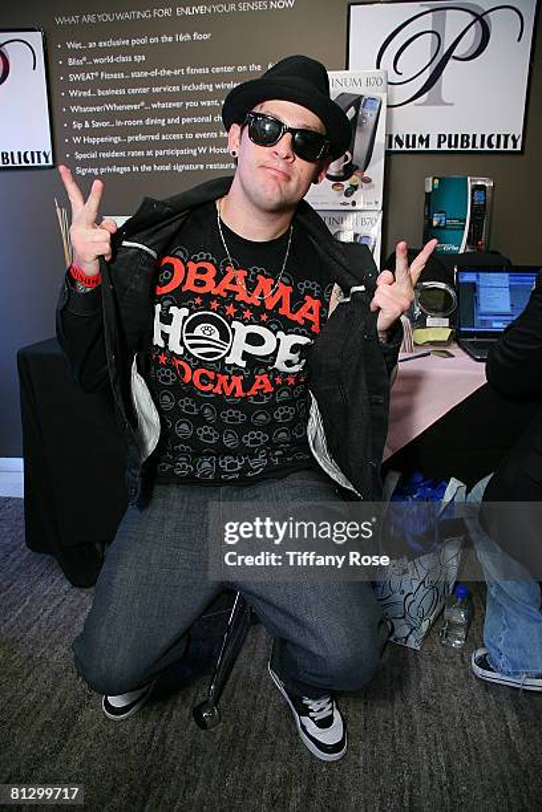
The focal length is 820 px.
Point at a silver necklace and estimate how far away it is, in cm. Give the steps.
Pixel: (231, 263)
Endpoints: (217, 201), (278, 285)
Size in pixels = sqrt((278 - 217)**2 + (285 - 201)**2) = 104 px
True size ~ 21.4 cm
Depth = focal length * true size / size in pixels = 820 * 21.4 / 104 = 168.7 cm
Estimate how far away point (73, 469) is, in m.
2.166
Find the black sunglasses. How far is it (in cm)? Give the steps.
Pixel: (279, 129)
Endpoints: (245, 121), (328, 151)
Size in pixels = sqrt((328 - 245)**2 + (151 - 121)**2) = 88 px
True size ~ 17.1 cm
Depth = focal length * true size / size in pixels = 820 * 17.1 / 88 = 159.3 cm
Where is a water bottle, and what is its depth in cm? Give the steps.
Pixel: (456, 618)
Endpoints: (452, 648), (462, 584)
Size in pixels = sqrt((462 - 452)**2 + (648 - 584)**2) = 65 px
True size ~ 16.5 cm
Depth = focal length * true size / size in pixels = 820 * 16.5 / 65 = 208.2 cm
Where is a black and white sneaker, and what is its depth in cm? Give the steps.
Pixel: (316, 722)
Endpoints: (270, 664), (343, 755)
Size in pixels = sqrt((343 - 270)**2 + (755 - 664)**2) = 117 px
True size ~ 24.6 cm
Depth = focal length * true size / size in pixels = 820 * 24.6 / 117 = 172.4 cm
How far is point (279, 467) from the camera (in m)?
1.753
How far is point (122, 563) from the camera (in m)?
1.658
